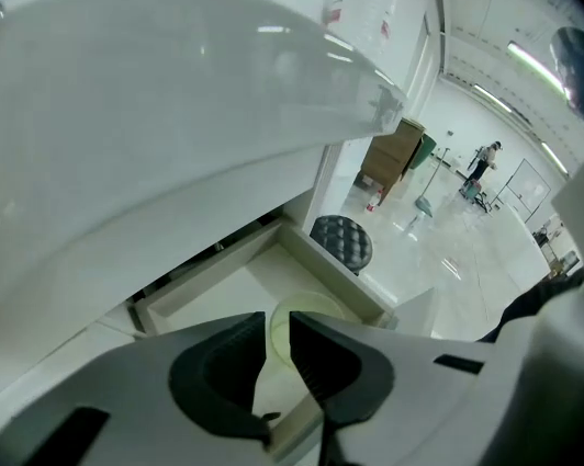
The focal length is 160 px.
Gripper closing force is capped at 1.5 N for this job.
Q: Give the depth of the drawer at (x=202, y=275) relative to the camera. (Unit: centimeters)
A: about 18.2 centimetres
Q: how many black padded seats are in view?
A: There is one black padded seat.
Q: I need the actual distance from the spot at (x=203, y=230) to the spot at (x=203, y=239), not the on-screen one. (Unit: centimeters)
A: about 0.9 centimetres
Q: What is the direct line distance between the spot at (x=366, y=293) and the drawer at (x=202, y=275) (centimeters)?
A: about 21.5 centimetres
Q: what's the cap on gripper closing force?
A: The closing force is capped at 1.5 N.
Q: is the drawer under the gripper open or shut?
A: The drawer is open.
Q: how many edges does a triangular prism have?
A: A triangular prism has nine edges.
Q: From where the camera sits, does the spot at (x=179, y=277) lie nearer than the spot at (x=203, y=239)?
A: no
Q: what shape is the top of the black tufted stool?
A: Round
